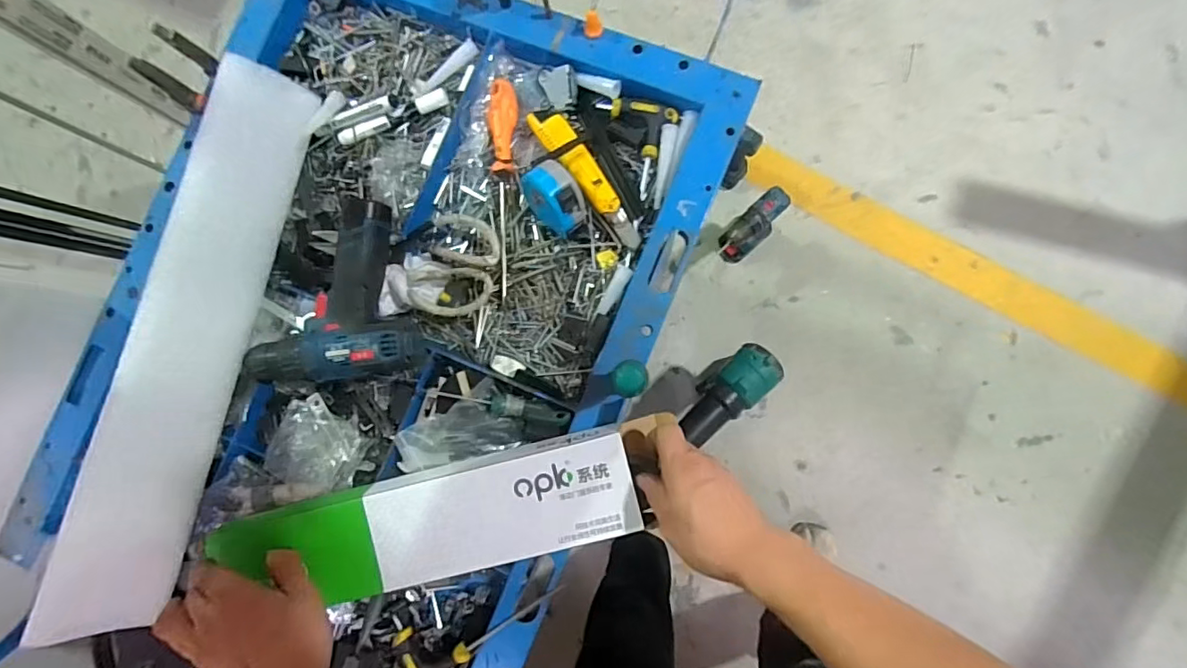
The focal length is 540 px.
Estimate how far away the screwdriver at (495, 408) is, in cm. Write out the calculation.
Edge pixels: (429, 391), (570, 420)
Real size across the line of sight ≈ 14.9 cm
Size in the image = √((570 - 429)² + (420 - 391)²) = 144 px
Depth = focal length · real size / size in the image = 540 · 14.9 / 144 = 55.9 cm
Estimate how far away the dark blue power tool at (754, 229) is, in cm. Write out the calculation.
Edge pixels: (720, 257), (787, 193)
Real size across the line of sight ≈ 20.7 cm
Size in the image = √((787 - 720)² + (257 - 193)²) = 93 px
Depth = focal length · real size / size in the image = 540 · 20.7 / 93 = 120.2 cm
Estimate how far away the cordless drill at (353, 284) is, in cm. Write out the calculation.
Edge pixels: (352, 196), (352, 380)
Real size across the line of sight ≈ 19.2 cm
Size in the image = 380 - 196 = 184 px
Depth = focal length · real size / size in the image = 540 · 19.2 / 184 = 56.3 cm
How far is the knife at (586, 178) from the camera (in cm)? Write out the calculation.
Edge pixels: (537, 113), (637, 247)
Real size across the line of sight ≈ 18.3 cm
Size in the image = √((637 - 537)² + (247 - 113)²) = 167 px
Depth = focal length · real size / size in the image = 540 · 18.3 / 167 = 59.2 cm
